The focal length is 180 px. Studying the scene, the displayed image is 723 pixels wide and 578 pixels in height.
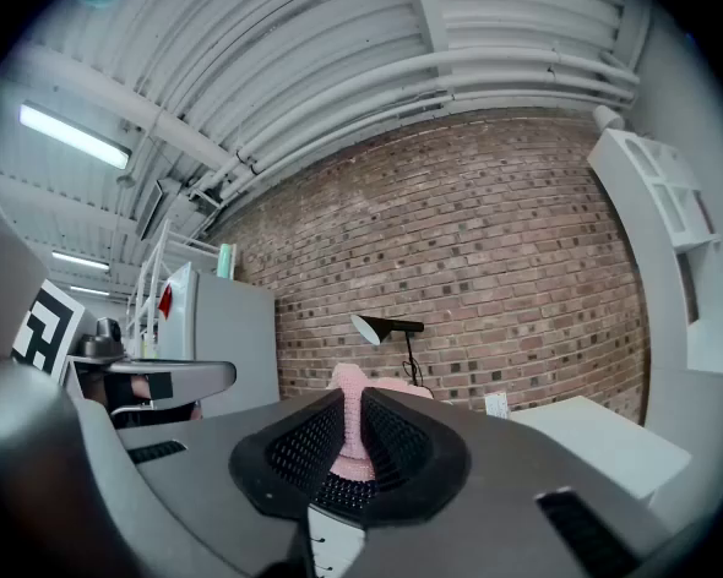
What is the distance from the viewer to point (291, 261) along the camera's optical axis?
1201 mm

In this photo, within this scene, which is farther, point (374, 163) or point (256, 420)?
point (374, 163)

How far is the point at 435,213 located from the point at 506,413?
0.958m

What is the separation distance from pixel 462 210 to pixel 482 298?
46.0 centimetres

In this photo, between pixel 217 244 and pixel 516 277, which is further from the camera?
pixel 217 244

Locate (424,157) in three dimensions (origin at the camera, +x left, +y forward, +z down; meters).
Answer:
(-0.393, 0.991, -0.819)

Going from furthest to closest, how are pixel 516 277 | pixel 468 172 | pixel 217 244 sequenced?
1. pixel 217 244
2. pixel 468 172
3. pixel 516 277

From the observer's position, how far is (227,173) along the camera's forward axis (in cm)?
120.3

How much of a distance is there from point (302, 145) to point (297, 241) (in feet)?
2.429

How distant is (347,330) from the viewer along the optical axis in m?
0.961

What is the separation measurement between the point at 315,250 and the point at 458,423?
116.8cm

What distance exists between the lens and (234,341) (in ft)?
2.613

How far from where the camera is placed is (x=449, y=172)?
3.009 ft

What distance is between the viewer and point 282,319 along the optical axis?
1141 millimetres

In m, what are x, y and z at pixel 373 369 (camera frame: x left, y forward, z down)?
(-0.059, 0.869, 0.398)

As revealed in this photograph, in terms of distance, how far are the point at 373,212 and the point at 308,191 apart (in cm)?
60.0

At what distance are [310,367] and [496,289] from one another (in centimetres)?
105.1

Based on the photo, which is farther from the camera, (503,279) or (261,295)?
(261,295)

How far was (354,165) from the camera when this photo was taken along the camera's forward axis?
1172 mm

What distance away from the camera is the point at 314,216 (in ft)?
3.947

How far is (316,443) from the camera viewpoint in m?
0.070

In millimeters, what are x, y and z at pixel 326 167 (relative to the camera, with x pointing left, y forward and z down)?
(262, 1273, -942)

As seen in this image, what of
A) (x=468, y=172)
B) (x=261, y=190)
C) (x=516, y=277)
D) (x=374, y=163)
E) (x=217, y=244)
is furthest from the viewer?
(x=217, y=244)
